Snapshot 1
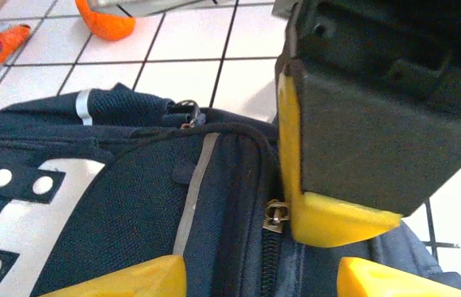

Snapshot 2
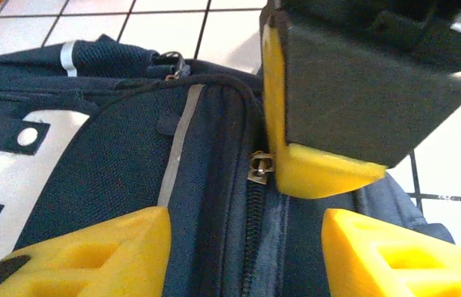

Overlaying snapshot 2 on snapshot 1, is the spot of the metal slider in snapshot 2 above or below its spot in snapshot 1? above
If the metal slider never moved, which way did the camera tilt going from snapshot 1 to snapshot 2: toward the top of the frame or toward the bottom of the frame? toward the bottom of the frame
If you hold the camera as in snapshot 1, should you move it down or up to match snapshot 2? down
